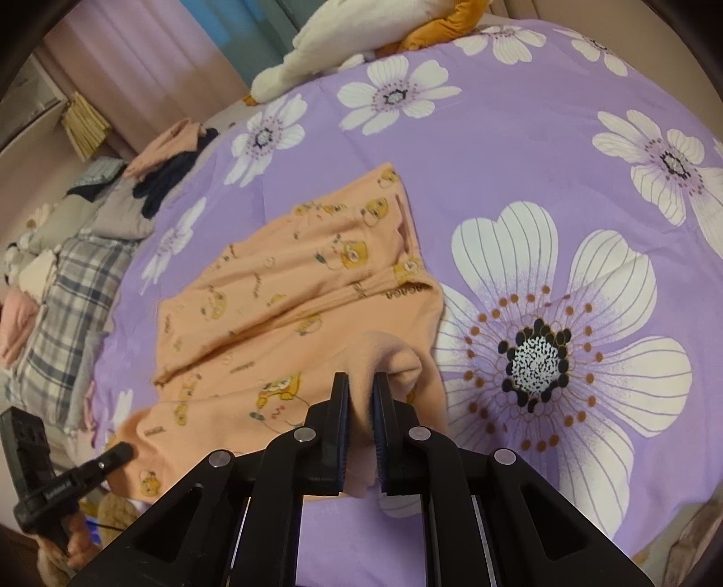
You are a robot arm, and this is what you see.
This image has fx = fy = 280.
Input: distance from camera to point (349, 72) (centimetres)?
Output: 42.8 centimetres
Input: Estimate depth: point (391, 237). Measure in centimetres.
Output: 20.6 centimetres
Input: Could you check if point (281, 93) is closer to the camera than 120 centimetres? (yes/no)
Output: Yes
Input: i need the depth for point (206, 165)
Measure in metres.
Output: 0.576 metres
